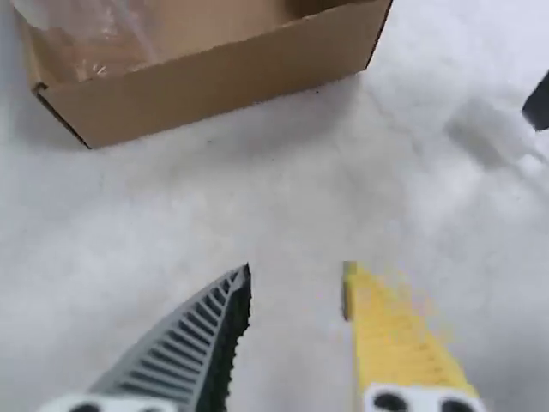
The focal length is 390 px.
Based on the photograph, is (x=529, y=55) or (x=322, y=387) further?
(x=529, y=55)

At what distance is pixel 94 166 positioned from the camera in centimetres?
19.9

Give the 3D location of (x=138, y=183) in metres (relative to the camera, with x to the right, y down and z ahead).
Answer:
(-0.069, -0.012, 0.196)

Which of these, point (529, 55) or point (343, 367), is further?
point (529, 55)

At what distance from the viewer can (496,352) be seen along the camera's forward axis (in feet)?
0.56

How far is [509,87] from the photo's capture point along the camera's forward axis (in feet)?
0.70

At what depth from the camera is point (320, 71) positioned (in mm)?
209

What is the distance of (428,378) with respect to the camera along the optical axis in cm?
8.1

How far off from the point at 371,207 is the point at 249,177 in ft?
0.21

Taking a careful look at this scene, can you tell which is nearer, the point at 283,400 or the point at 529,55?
the point at 283,400

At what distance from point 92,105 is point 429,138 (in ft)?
0.54

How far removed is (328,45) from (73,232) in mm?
155

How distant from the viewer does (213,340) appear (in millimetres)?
95

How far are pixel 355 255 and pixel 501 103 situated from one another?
117 mm

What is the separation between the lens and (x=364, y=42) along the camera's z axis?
20.1cm

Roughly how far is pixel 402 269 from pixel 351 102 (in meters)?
0.09

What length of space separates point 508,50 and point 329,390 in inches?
8.15

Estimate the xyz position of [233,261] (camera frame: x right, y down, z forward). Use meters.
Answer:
(-0.020, 0.026, 0.182)

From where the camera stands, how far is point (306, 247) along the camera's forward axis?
0.18 meters

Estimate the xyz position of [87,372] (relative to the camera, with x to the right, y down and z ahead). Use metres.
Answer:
(-0.080, 0.071, 0.166)

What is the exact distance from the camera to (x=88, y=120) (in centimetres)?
18.3
